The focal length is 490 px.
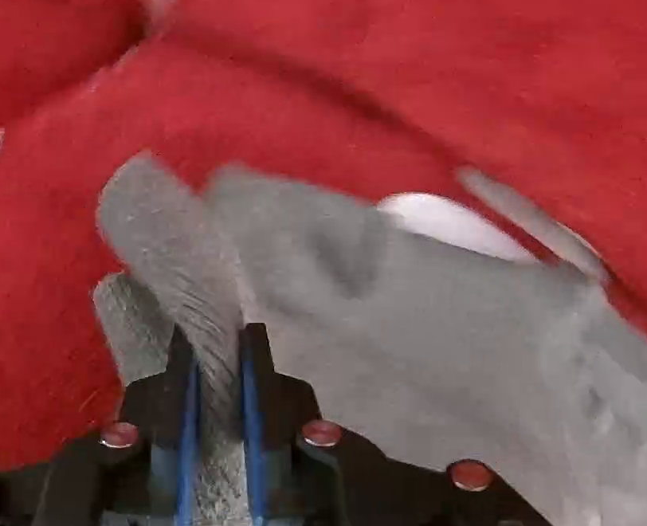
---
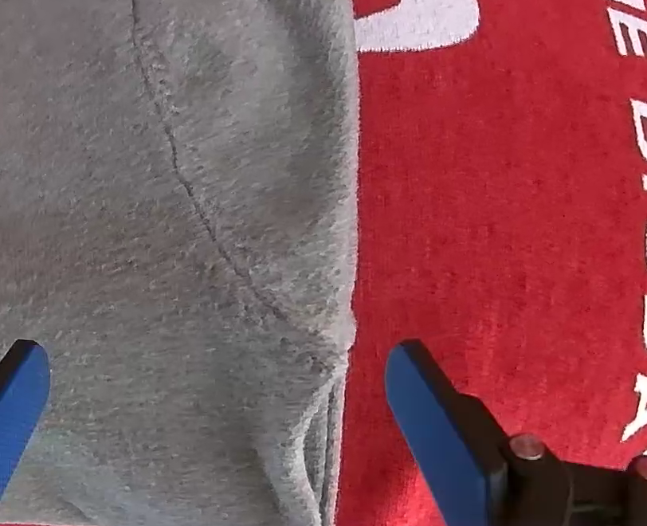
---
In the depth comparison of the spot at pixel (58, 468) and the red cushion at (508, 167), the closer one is the spot at pixel (58, 468).
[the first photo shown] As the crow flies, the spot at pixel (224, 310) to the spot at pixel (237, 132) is 10.6 centimeters.
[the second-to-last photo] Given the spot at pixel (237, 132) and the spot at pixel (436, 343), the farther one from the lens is the spot at pixel (237, 132).
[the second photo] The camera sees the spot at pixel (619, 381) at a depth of 21.2 centimeters.
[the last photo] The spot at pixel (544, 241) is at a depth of 20.9 centimeters.
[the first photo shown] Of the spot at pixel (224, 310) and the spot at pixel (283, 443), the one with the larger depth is the spot at pixel (224, 310).
